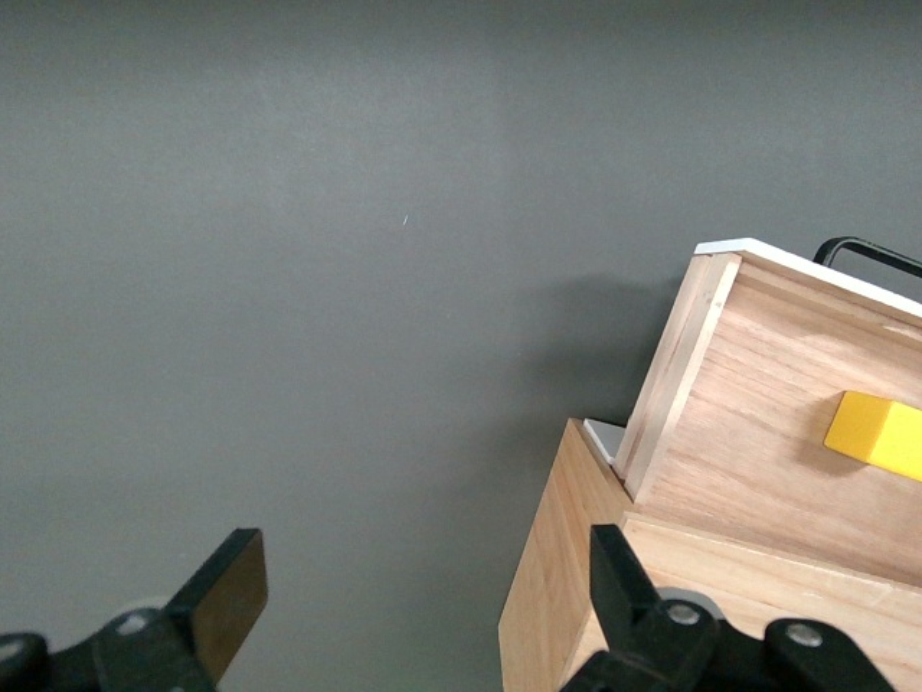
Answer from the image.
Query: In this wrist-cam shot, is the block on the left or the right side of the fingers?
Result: Right, judging by the image.
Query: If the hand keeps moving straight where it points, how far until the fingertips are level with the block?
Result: Something like 23.9 centimetres.
